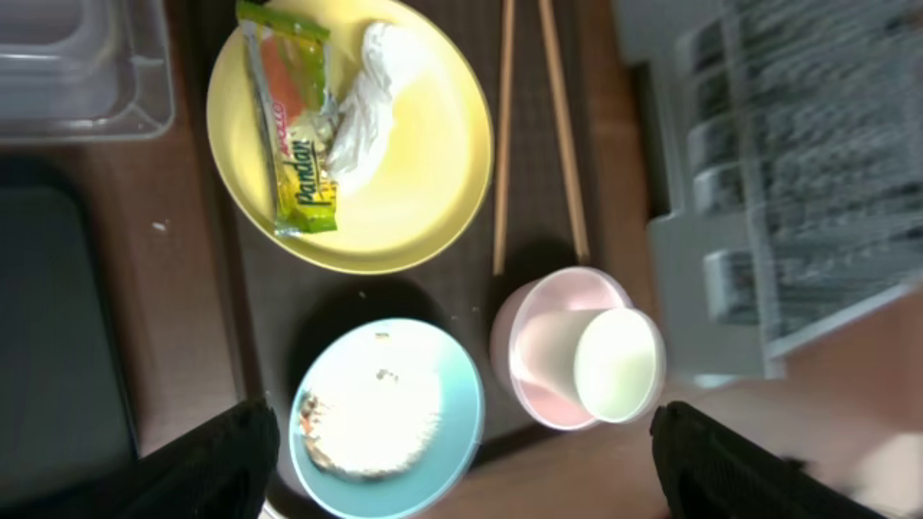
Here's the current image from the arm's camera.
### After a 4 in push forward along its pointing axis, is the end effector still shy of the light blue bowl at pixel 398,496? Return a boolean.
true

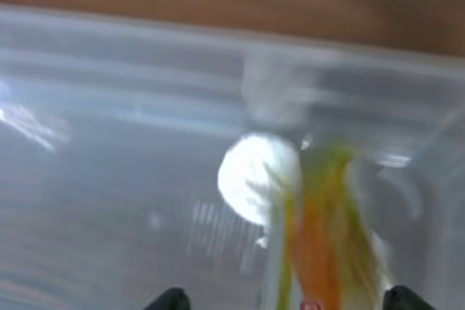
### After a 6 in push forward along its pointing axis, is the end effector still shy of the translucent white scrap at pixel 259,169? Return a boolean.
false

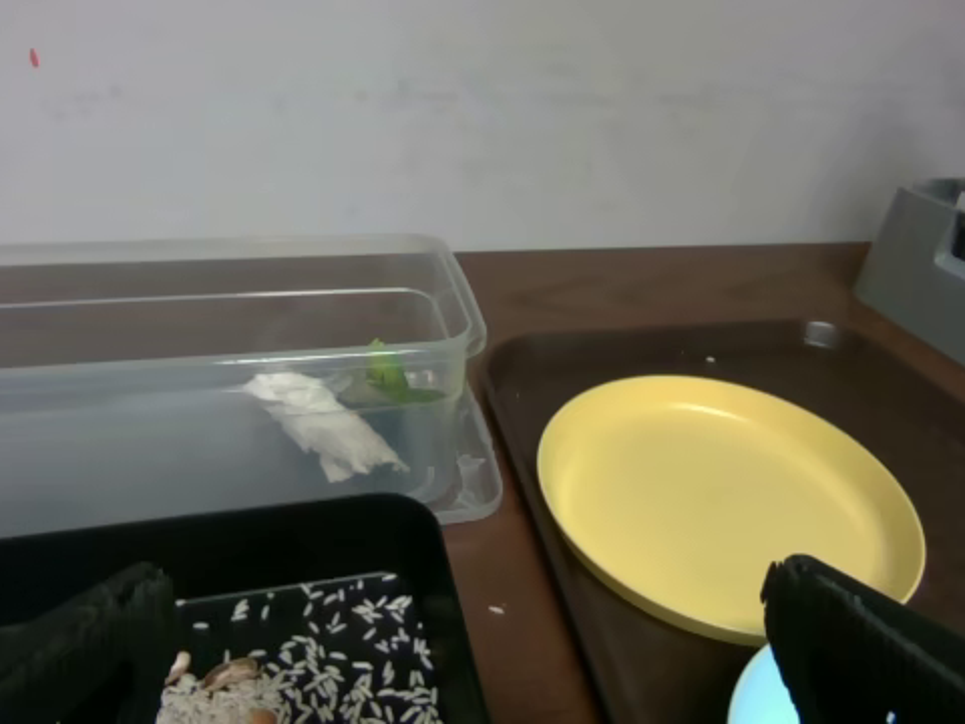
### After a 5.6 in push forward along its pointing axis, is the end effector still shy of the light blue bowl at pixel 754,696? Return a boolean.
false

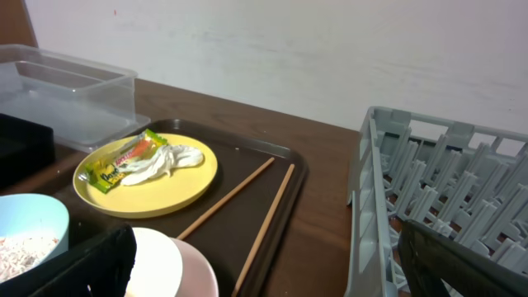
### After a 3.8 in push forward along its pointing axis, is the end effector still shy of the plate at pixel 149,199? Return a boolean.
true

